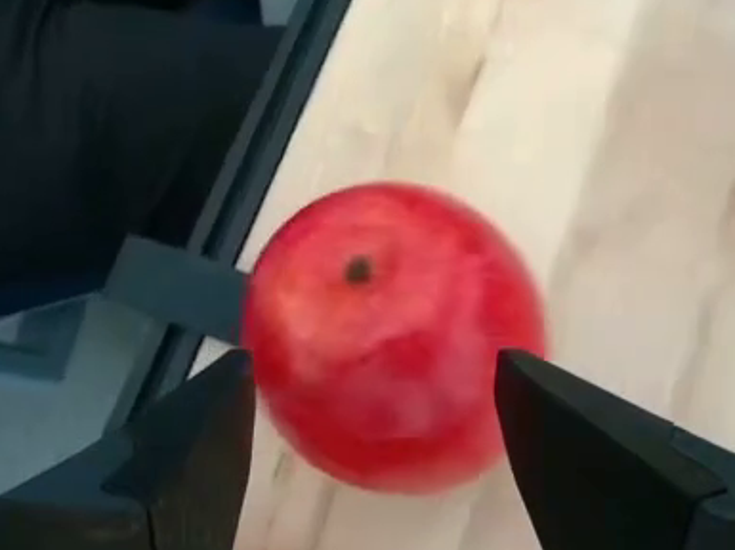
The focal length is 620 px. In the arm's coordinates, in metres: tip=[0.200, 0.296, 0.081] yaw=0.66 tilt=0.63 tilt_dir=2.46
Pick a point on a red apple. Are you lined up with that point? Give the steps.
Red apple: at (386, 338)
Spot straight below the gripper: (395, 380)
Gap right in the image ≈ -0.002 m
Gap up in the image ≈ 0.008 m
Image right, in the arm's axes = (cos(yaw), sin(yaw)) = (cos(0.66), sin(0.66)) = (0.790, 0.613)
Image up, in the arm's axes = (-sin(yaw), cos(yaw)) = (-0.613, 0.790)
Move = gap right * image right + gap up * image up = -0.002 * (0.790, 0.613) + 0.008 * (-0.613, 0.790) = (-0.006, 0.005) m
Target = tip + move = (0.200, 0.296) + (-0.006, 0.005) = (0.194, 0.301) m
Distance to move = sqrt((-0.006)^2 + 0.005^2) = 0.008 m
Lined up (within 0.02 m)? 0.008 < 0.02, so yes
